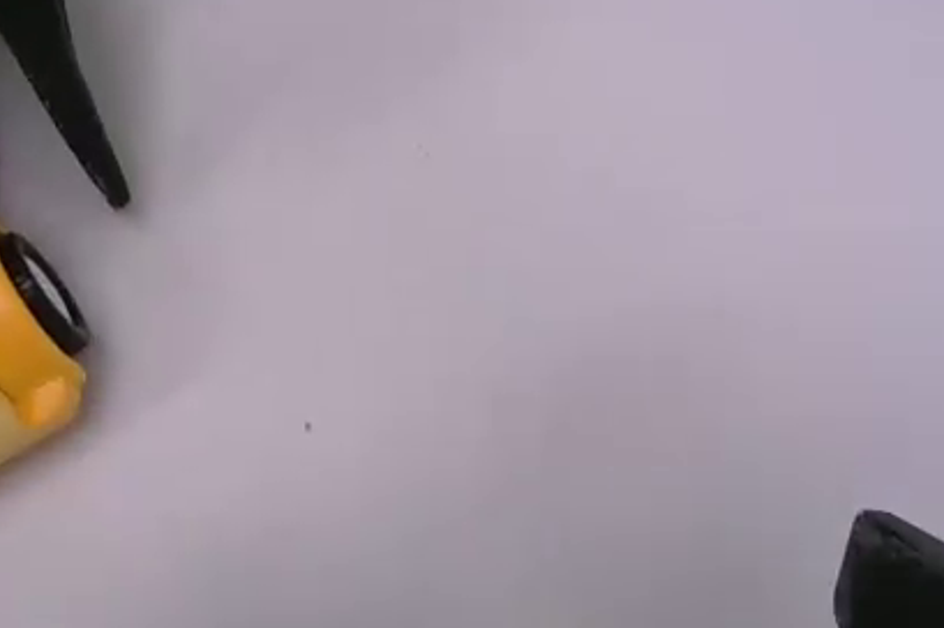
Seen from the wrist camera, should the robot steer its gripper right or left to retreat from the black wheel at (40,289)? right
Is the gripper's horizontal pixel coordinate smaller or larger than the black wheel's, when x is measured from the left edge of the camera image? larger
